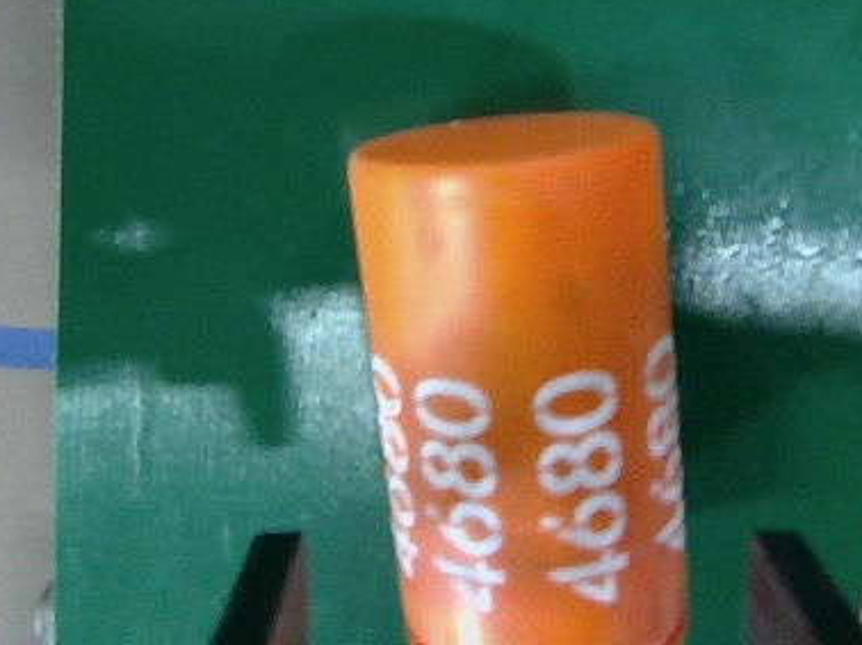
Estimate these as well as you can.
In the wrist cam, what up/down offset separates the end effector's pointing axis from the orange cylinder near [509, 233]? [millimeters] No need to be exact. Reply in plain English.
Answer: Approximately 54 millimetres up.
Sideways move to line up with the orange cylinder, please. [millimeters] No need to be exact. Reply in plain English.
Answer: 5 millimetres left, roughly.
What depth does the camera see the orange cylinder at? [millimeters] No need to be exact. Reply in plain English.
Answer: 139 millimetres.
